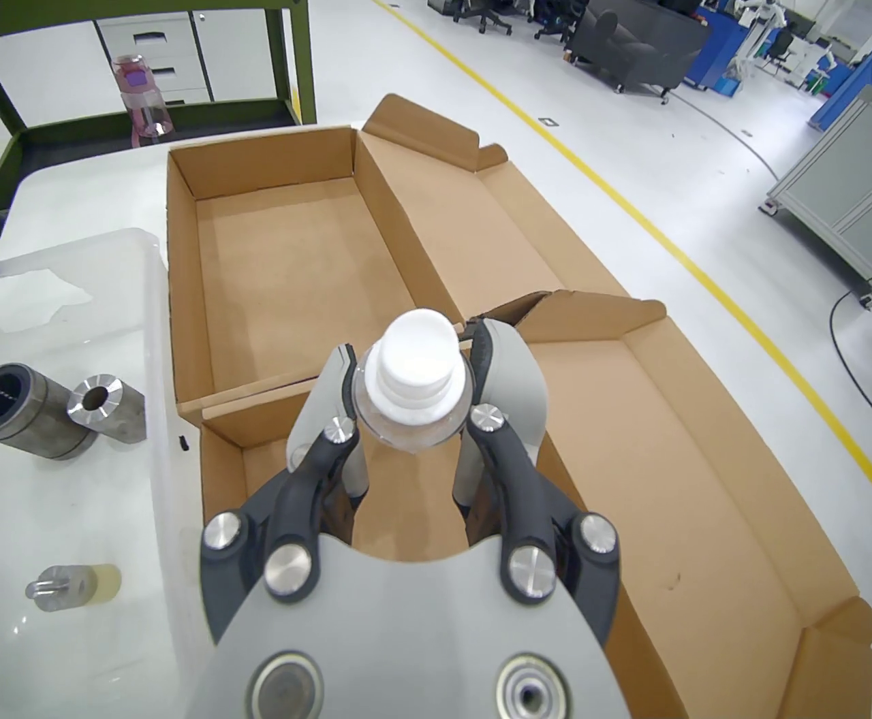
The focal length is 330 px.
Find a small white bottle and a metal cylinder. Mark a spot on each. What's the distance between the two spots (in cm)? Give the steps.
Small white bottle: pixel (413, 380), depth: about 8.4 cm
Metal cylinder: pixel (104, 405), depth: about 21.6 cm
Gap in the image plane: about 22.5 cm
Depth gap = 21.6 - 8.4 = 13.2 cm
Total distance = sqrt(gap in the image plane^2 + depth gap^2) = sqrt(22.5^2 + 13.2^2) = 26.1 cm
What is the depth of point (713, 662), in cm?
17.7
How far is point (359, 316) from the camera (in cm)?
33.6
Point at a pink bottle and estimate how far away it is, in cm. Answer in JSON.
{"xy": [144, 101], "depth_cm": 59.6}
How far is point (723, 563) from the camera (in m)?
0.234
